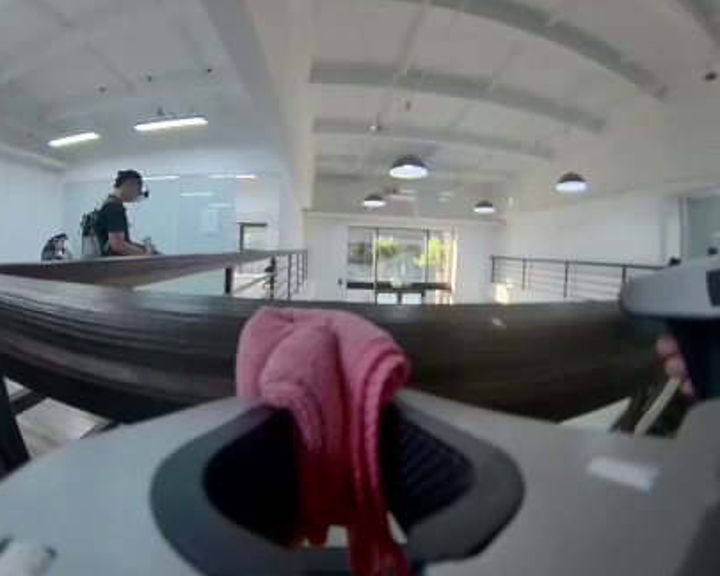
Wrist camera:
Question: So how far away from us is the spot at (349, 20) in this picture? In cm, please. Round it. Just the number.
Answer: 220

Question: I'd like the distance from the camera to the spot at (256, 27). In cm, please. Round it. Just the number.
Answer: 89

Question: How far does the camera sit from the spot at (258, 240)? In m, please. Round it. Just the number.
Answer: 6.19

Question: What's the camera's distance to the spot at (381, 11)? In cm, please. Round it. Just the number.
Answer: 207

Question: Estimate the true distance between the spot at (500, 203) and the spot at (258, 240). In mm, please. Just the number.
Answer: 6544

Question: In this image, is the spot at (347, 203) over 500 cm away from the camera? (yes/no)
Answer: Yes.

